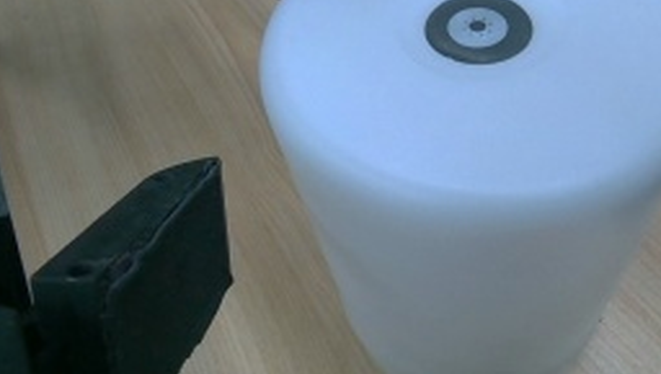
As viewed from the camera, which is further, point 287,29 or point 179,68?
point 179,68

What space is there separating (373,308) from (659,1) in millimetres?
89

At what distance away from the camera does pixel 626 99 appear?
84 millimetres

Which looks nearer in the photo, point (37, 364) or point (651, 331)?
point (37, 364)

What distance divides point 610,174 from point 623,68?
0.83 inches

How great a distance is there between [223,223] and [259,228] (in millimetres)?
130

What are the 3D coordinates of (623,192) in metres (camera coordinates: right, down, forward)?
(0.045, 0.001, 0.082)

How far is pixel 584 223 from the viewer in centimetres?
8.5

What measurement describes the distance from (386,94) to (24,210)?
214mm

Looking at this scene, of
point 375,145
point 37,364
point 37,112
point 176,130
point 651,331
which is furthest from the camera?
point 37,112

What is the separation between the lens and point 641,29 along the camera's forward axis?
0.301ft

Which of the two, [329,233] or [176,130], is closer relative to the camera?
[329,233]

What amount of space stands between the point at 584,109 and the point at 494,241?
0.026 m

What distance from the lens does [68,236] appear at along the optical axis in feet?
0.797

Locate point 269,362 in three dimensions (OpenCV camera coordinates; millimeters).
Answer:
(-19, 58, 196)

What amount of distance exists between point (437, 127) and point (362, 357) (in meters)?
0.121

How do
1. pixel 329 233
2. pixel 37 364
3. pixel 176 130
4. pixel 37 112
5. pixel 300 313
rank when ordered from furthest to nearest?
pixel 37 112 > pixel 176 130 > pixel 300 313 > pixel 329 233 > pixel 37 364

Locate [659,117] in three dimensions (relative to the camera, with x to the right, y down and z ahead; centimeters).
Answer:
(4.8, -1.0, 7.6)

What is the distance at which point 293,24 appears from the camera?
0.351 ft

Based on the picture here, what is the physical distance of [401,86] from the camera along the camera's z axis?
0.094 metres

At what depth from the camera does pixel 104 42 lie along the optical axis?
12.26 inches

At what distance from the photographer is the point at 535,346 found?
0.130m

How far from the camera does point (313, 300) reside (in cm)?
20.4
